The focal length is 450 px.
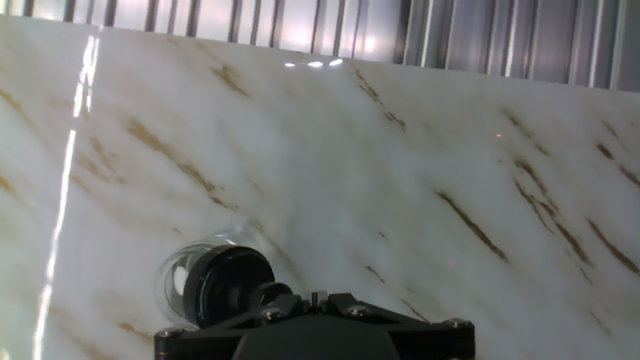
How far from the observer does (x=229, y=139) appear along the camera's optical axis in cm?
43.0

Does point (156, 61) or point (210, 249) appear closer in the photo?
point (210, 249)

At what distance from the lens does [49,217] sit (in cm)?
43.1

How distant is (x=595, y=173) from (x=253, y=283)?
33.1 centimetres

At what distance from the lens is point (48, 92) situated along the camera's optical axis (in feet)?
1.420

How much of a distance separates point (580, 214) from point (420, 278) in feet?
0.525

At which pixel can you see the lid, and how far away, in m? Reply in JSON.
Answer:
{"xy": [222, 282], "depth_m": 0.295}

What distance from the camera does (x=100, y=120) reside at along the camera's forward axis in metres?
0.432

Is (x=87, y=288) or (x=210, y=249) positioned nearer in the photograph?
(x=210, y=249)

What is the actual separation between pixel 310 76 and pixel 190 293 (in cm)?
23.1

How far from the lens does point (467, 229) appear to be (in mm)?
424

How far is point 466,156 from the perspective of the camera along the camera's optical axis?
0.425 metres

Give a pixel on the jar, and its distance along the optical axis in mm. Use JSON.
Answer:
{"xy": [172, 283], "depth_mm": 326}

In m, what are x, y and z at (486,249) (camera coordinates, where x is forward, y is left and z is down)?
(0.423, -0.153, 0.069)

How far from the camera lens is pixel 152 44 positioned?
0.432 m

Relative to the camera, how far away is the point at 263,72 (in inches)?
16.94

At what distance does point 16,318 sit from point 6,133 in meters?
0.176

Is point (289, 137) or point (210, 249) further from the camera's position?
point (289, 137)

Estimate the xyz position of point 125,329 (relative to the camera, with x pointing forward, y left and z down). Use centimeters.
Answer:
(42.7, 18.6, 14.4)
